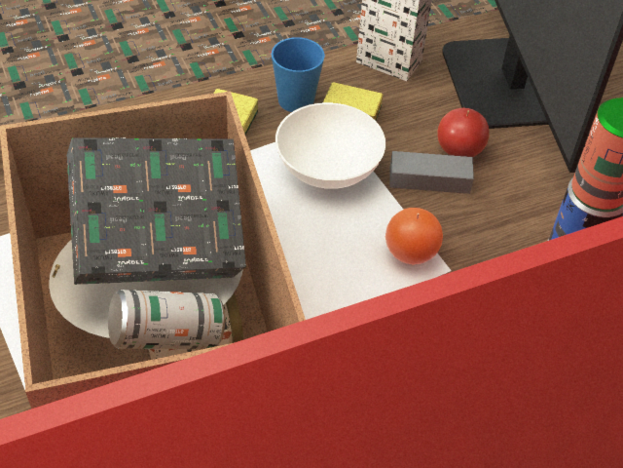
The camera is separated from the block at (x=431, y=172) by 1.46 m.
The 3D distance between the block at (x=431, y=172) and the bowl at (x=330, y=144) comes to 0.17 m.
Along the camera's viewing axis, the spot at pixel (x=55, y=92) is 2.52 m out.
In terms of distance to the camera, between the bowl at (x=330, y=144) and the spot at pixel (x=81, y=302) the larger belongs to the bowl at (x=330, y=144).
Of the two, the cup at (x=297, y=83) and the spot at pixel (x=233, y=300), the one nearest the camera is the spot at pixel (x=233, y=300).
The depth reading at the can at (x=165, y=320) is 1.07 m.
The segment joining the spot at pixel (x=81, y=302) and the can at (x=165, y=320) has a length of 0.18 m.
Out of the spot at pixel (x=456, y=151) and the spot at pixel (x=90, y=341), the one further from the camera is the spot at pixel (x=456, y=151).
